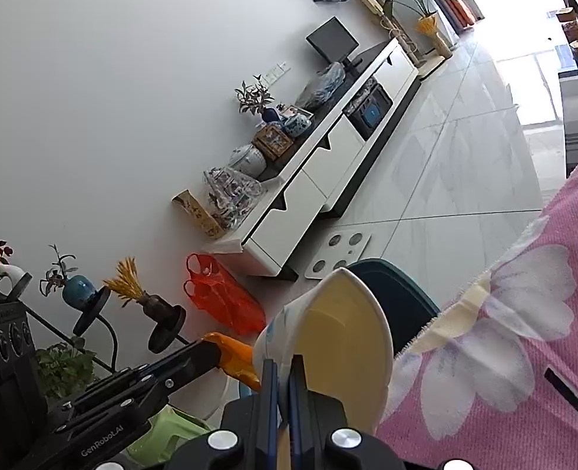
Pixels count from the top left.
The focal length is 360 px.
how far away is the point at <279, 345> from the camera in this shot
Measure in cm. about 12.0 centimeters
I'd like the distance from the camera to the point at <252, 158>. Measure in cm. about 181.2 centimeters
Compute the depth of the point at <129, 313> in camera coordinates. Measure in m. about 1.529 meters
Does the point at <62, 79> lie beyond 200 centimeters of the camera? no
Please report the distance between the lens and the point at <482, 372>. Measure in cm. about 14.1 centimeters
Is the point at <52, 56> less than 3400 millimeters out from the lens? yes
